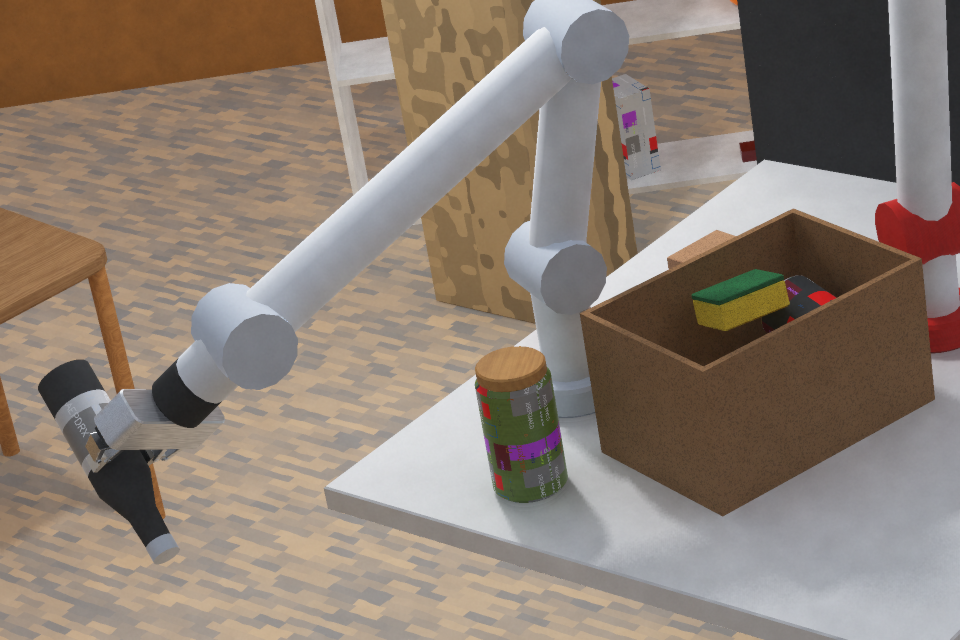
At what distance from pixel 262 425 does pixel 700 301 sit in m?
1.654

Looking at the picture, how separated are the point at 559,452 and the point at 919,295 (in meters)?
0.411

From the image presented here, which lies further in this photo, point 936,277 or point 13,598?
point 13,598

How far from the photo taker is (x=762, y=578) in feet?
9.048

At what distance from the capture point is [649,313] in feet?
9.815

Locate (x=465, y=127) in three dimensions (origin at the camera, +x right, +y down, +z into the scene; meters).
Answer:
(-0.015, -0.197, 2.889)

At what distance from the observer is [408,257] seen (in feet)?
16.319

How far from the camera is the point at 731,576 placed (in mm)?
2770

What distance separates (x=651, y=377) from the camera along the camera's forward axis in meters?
2.876

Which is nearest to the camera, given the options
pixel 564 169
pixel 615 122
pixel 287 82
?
pixel 564 169

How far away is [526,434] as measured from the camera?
2908mm

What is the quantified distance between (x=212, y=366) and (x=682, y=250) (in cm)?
67.2

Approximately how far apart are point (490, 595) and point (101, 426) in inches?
48.86

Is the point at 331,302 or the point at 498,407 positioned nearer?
the point at 498,407

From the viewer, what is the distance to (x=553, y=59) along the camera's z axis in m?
2.927

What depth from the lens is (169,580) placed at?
4.141 meters

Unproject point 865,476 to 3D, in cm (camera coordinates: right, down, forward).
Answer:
(39.6, 16.1, 289.4)
